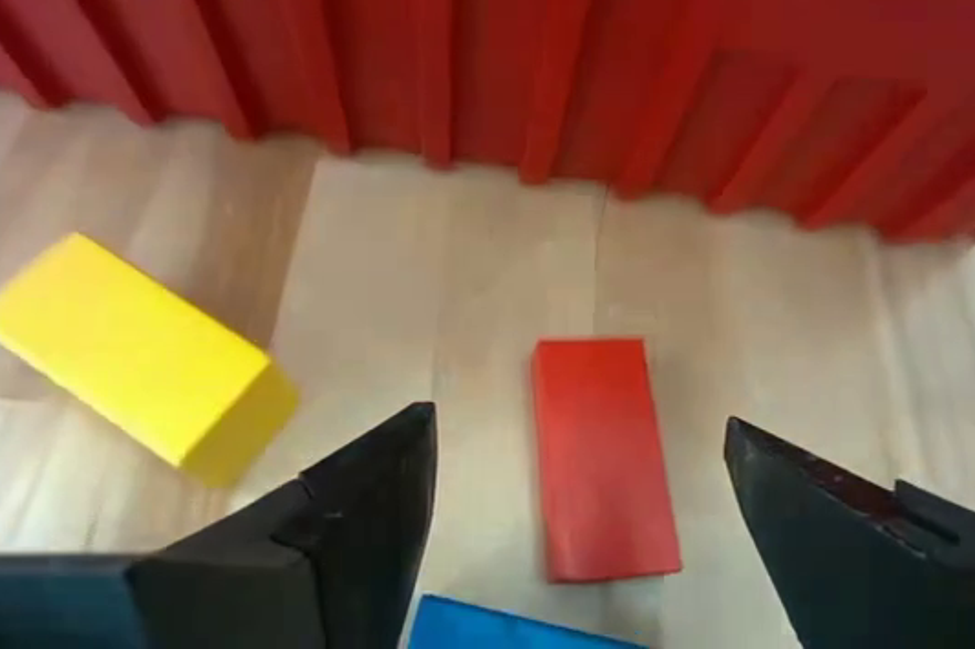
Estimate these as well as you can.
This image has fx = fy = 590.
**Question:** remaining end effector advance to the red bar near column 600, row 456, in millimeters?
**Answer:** 32 mm in the pointing direction.

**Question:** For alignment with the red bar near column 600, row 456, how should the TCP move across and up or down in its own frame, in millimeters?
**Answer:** The gripper should go 9 mm to the right and 26 mm down.

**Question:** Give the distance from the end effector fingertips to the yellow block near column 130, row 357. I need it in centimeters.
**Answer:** Around 10.1 cm, I'd say.

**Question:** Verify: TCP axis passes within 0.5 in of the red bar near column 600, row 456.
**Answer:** Nope

